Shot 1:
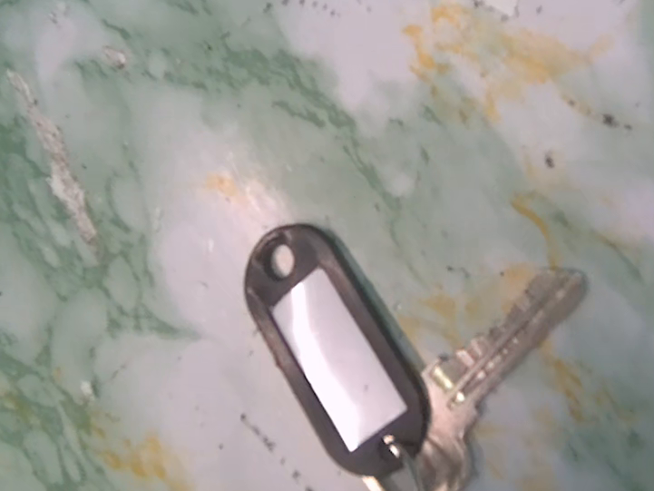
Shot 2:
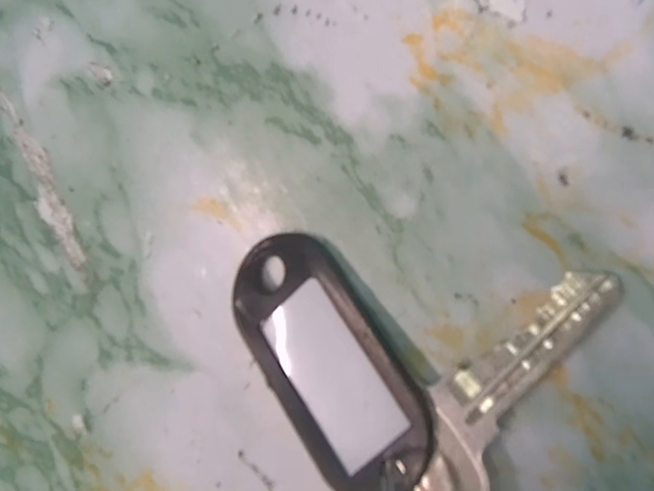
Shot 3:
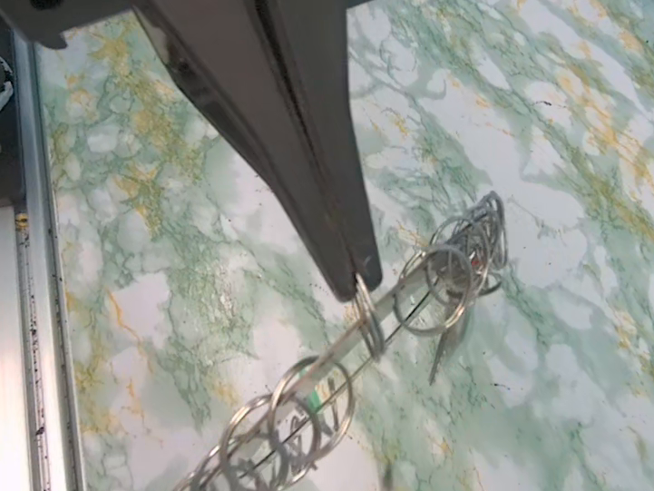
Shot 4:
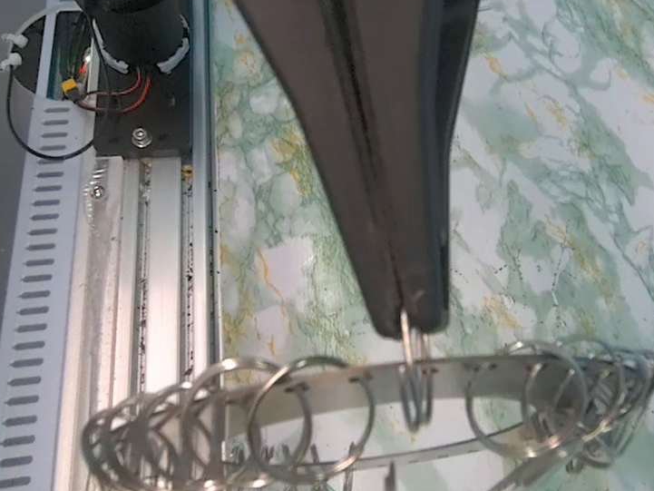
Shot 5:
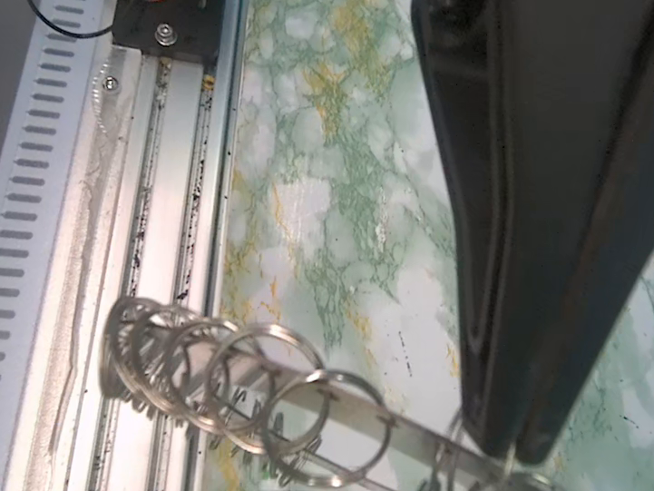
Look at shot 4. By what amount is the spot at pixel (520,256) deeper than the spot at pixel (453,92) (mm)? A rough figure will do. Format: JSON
{"answer_mm": 342}
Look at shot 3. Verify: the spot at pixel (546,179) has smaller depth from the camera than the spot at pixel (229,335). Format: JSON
{"answer": false}
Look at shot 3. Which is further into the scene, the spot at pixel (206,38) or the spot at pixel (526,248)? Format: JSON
{"answer": "spot at pixel (526,248)"}
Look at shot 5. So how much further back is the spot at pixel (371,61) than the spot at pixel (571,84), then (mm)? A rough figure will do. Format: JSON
{"answer_mm": 391}
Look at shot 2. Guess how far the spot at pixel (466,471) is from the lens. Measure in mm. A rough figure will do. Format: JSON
{"answer_mm": 101}
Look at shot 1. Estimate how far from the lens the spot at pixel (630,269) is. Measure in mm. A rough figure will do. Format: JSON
{"answer_mm": 98}
